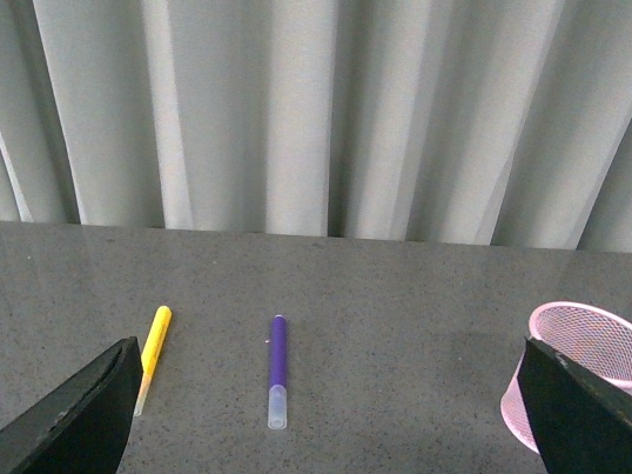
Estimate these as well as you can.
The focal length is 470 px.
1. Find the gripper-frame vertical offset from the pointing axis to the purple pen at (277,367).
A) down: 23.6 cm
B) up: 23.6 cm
A) down: 23.6 cm
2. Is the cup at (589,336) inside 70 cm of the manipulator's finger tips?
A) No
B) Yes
B) Yes
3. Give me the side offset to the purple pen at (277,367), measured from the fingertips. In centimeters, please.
left: 1.3 cm
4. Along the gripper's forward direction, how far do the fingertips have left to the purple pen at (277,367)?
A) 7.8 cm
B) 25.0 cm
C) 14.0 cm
B) 25.0 cm
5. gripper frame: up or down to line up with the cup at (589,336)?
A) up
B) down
B) down
